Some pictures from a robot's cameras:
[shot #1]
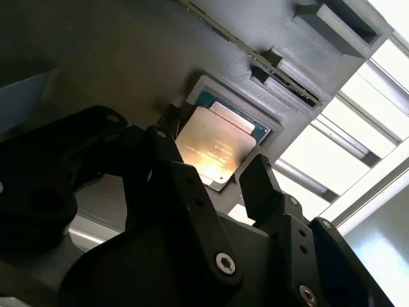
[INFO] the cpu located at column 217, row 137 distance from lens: 144 millimetres
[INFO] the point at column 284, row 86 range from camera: 125 millimetres
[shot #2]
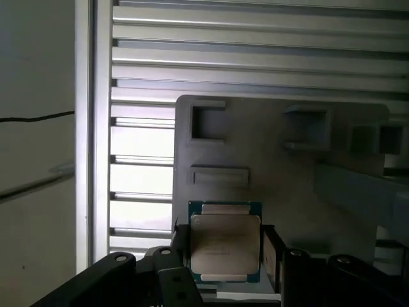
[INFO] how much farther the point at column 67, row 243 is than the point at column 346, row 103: 883 millimetres
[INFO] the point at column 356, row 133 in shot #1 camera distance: 172 millimetres
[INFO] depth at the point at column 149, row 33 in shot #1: 131 millimetres
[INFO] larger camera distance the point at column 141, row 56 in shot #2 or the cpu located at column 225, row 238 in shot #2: the point at column 141, row 56 in shot #2
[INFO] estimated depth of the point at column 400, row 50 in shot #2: 253 millimetres
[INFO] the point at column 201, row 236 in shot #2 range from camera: 155 millimetres
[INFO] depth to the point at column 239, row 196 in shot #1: 183 millimetres
